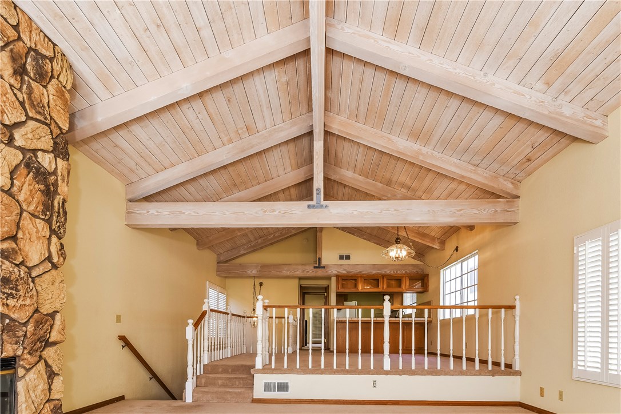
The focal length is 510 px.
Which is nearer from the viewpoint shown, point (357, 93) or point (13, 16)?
point (13, 16)

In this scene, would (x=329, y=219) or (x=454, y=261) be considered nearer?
(x=329, y=219)

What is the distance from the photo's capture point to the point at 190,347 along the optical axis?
21.1 feet

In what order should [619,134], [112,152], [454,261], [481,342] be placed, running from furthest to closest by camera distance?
[454,261] > [481,342] > [112,152] > [619,134]

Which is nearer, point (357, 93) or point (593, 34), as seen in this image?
point (593, 34)

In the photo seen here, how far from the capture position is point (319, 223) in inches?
265

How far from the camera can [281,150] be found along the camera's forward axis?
24.4 feet

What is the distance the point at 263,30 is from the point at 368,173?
3733 mm

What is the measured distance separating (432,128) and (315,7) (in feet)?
7.84

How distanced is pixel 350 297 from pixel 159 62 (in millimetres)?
9284

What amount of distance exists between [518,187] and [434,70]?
8.21 ft

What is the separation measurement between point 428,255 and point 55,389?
8.79 meters

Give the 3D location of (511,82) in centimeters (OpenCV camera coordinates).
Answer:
(182, -113, 459)

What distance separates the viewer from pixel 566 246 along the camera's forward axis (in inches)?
203

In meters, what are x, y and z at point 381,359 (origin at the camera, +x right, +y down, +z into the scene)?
(1.09, 2.36, 7.79)

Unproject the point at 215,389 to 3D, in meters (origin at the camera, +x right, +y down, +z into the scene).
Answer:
(-1.22, 2.35, 6.51)

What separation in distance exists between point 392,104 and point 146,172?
3.24 m

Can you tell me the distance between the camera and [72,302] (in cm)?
538

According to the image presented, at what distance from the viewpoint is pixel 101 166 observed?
598 centimetres

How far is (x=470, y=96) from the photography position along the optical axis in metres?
4.77

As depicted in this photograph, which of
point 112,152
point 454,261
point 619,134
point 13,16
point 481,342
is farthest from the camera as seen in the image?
point 454,261

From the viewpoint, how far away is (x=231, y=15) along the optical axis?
14.5 feet

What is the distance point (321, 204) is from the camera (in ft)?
21.9
